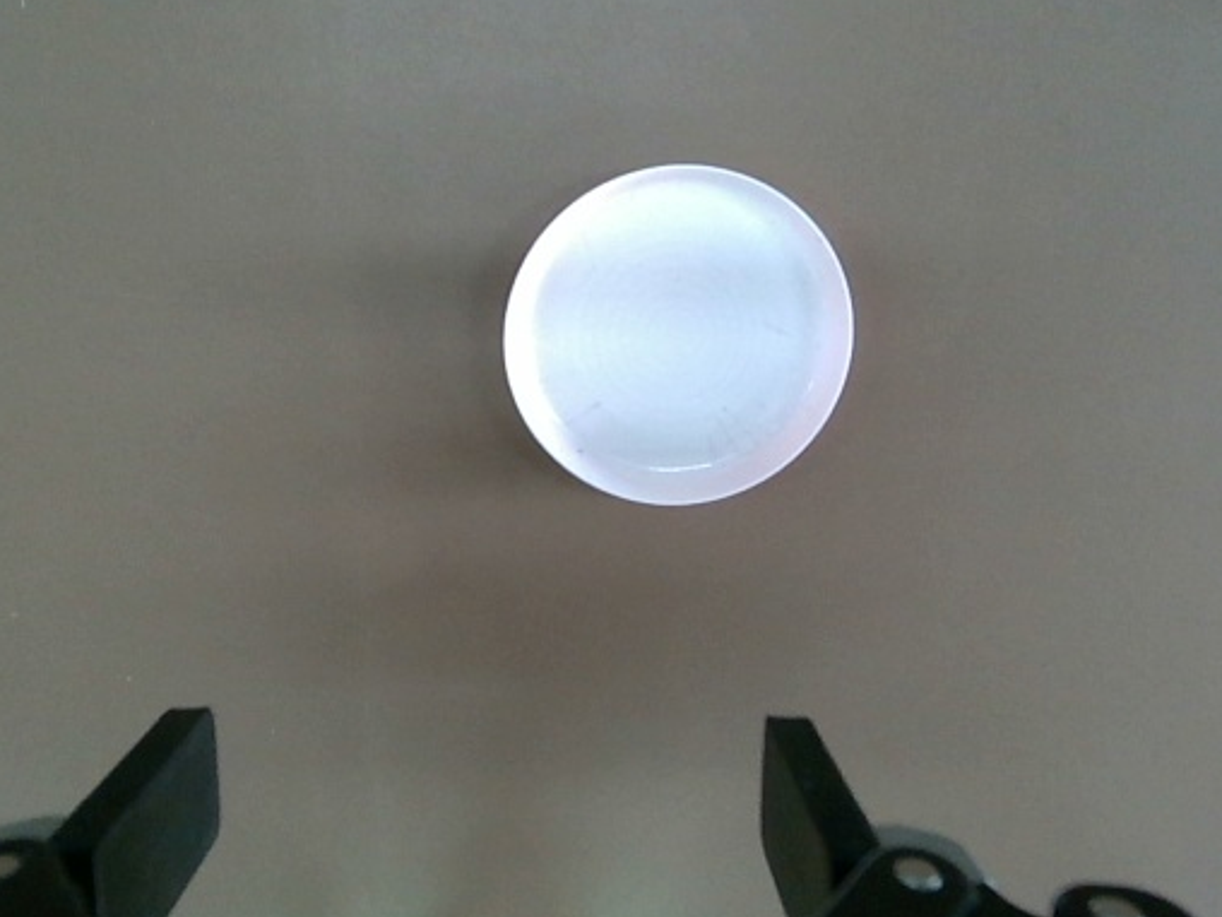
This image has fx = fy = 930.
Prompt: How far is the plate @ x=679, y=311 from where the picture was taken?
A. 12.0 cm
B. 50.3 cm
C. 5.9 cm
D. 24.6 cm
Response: B.

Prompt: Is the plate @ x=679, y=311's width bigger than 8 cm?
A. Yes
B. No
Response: A.

